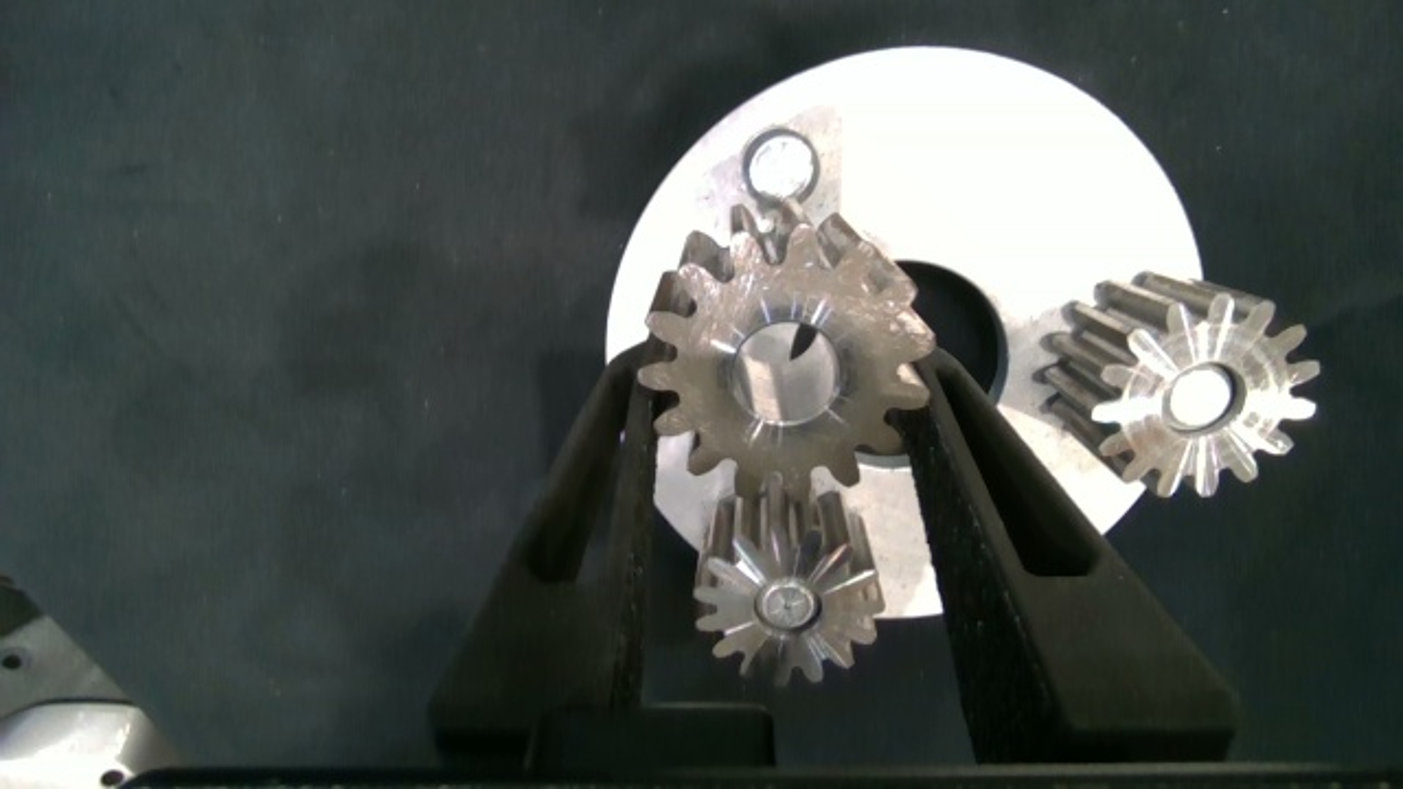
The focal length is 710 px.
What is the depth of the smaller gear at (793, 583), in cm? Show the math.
True span ~ 4.0 cm
Edges: (695, 590), (874, 578)
Span in the image = sqrt((874 - 695)**2 + (590 - 578)**2) = 179 px
Depth = focal length * true span / span in the image = 710 * 4.0 / 179 = 15.9 cm
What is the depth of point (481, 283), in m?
0.174
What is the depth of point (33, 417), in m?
0.195
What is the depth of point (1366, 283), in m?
0.159
